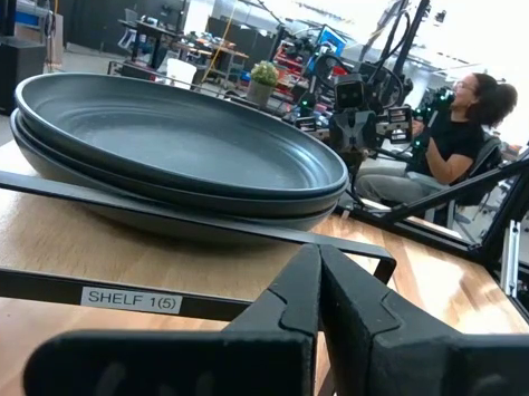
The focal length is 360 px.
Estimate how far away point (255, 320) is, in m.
0.062
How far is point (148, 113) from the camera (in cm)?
28.4
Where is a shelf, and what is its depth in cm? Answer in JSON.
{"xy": [8, 222], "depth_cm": 15.5}
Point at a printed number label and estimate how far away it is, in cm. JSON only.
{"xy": [132, 298], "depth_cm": 14.2}
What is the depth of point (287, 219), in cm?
18.6
